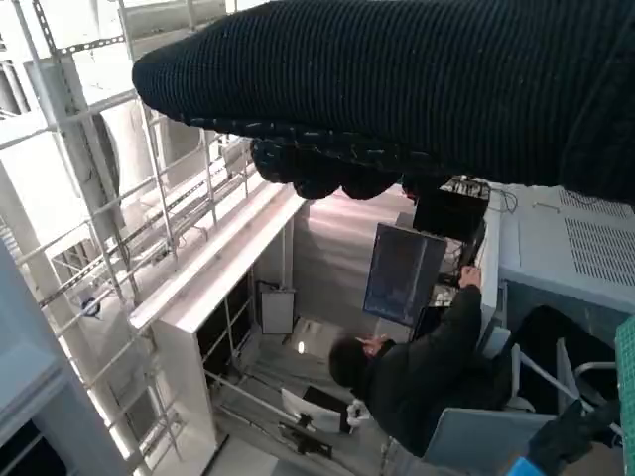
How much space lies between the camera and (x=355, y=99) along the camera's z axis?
0.213 ft

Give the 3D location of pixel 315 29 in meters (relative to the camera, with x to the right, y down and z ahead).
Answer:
(0.000, -0.034, 0.065)

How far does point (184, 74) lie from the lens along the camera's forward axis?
0.253ft

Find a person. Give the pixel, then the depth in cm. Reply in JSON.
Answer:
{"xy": [428, 366], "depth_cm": 120.7}

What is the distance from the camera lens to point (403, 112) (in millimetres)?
63

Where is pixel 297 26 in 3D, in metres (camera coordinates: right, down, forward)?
(-0.003, -0.035, 0.067)

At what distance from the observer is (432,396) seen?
3.989 feet

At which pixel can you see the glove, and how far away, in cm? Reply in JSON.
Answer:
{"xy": [398, 90], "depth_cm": 6.2}

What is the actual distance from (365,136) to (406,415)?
131.9 centimetres

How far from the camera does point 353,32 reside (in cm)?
6.3

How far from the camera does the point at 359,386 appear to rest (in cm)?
138.0

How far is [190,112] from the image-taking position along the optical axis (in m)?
0.08

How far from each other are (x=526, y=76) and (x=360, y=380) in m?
1.44

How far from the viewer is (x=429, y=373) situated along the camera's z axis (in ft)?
3.96

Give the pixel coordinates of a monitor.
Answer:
[402, 273]

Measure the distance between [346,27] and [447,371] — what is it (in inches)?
50.58
